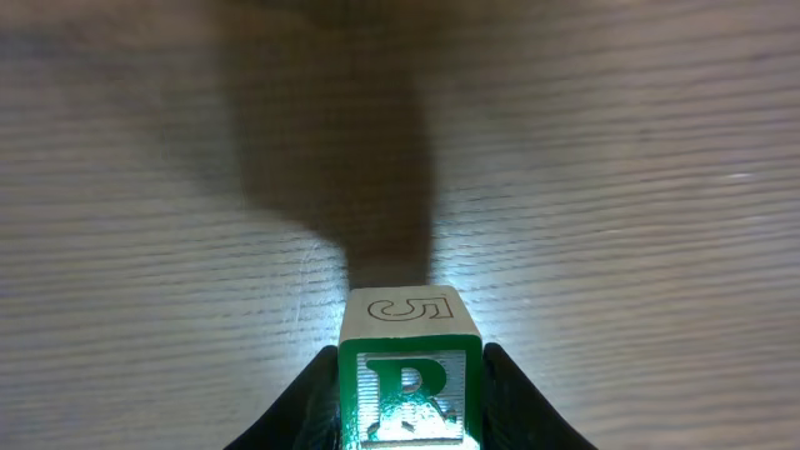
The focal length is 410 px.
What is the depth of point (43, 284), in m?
0.117
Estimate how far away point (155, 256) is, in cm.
11.8
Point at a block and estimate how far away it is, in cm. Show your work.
Pixel: (409, 338)
Edges: (339, 368), (480, 368)
Apparent span = 480 - 339 = 141 px
True span ≈ 2.9 cm
Distance from the camera = focal length * true span / apparent span = 410 * 2.9 / 141 = 8.4 cm
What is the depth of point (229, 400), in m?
0.138
